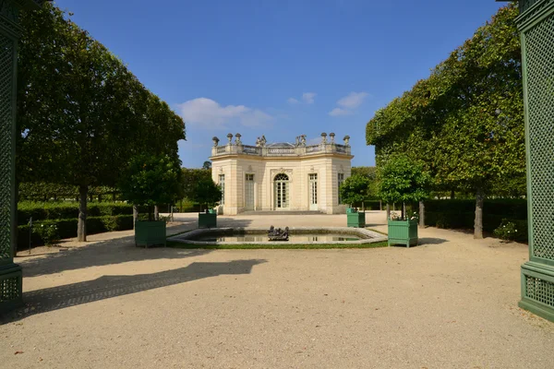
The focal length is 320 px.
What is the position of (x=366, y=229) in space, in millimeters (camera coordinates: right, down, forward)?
(4106, 2063, 14961)

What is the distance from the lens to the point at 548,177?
433 centimetres

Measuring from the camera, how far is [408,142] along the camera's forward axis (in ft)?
48.4

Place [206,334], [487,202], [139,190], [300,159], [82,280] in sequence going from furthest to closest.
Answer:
[300,159] > [487,202] > [139,190] > [82,280] > [206,334]

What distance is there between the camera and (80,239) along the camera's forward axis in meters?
12.3

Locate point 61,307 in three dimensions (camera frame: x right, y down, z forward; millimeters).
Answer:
(-3125, 1787, 4707)

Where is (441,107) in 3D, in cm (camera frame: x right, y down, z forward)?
(656, -307, 1293)

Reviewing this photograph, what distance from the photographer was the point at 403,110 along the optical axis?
1455cm

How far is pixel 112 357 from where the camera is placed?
320 centimetres

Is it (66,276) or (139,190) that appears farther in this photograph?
(139,190)

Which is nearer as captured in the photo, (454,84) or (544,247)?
(544,247)

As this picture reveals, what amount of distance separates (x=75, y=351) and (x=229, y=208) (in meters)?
24.6

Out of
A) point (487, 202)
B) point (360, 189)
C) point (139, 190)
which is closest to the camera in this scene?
point (139, 190)

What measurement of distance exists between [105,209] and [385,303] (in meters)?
16.4

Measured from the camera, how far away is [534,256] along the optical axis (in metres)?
4.48

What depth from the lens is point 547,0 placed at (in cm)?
430

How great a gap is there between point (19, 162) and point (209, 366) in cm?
814

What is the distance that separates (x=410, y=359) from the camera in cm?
311

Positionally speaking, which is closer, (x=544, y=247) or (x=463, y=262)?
(x=544, y=247)

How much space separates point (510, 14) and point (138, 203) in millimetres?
12887

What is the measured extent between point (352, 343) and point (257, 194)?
85.0ft

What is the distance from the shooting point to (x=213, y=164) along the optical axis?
1164 inches

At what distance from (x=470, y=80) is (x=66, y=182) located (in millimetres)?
14372
